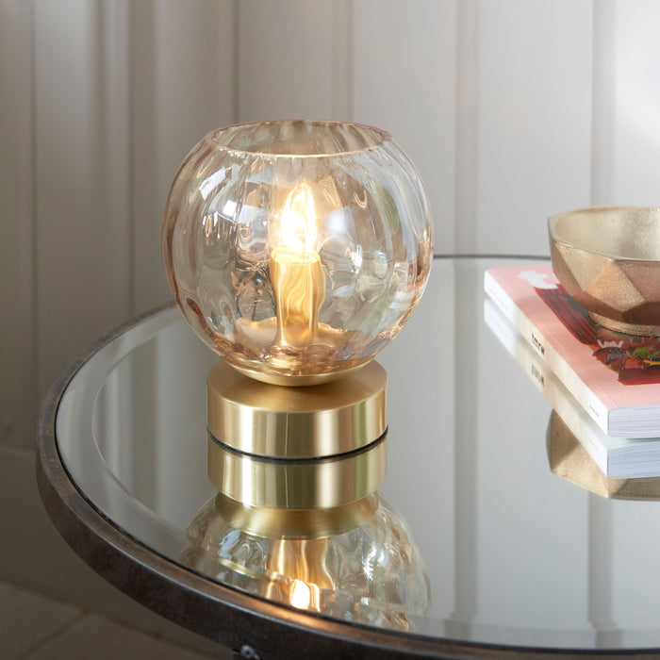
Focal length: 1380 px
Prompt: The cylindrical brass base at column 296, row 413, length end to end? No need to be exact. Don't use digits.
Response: one hundred millimetres

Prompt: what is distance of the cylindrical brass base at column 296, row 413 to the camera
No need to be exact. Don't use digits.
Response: seven hundred sixty-four millimetres

